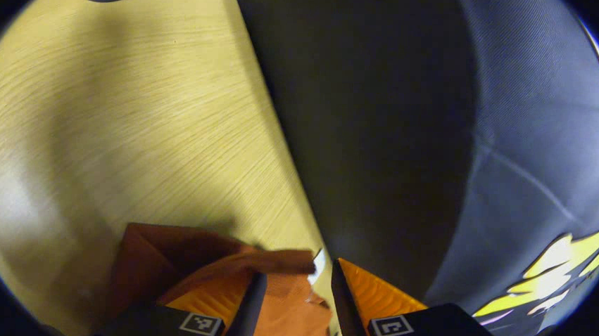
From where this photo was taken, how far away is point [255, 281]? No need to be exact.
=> 11 centimetres
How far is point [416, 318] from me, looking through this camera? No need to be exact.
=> 5 centimetres
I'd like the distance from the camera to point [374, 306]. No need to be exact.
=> 7 centimetres
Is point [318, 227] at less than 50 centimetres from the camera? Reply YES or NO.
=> YES
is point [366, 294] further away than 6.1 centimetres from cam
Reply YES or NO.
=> YES
